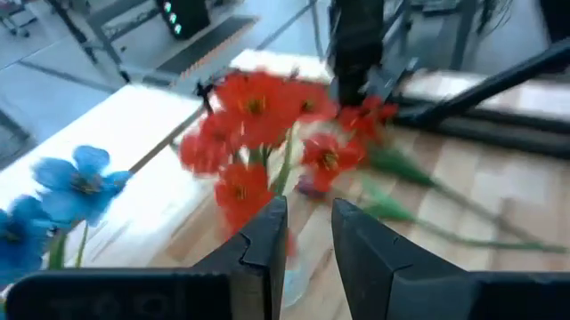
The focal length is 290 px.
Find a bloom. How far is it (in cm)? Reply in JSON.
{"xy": [82, 191], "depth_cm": 12.2}
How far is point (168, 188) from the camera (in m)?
0.524
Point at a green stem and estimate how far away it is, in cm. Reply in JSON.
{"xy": [80, 260], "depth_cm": 44.8}
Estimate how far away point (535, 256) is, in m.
0.326
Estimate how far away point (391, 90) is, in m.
0.548
